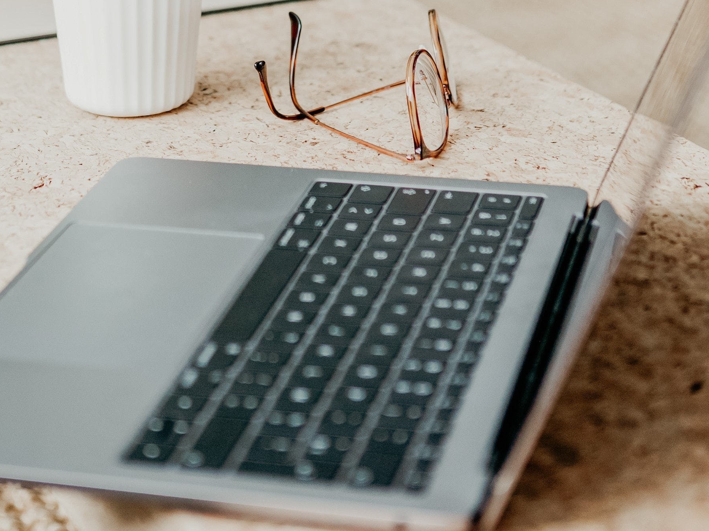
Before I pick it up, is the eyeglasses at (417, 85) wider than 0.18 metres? nope
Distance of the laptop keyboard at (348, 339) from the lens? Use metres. 0.65 metres
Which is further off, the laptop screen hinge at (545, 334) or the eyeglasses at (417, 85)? the eyeglasses
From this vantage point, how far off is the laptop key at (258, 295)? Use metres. 0.69 metres
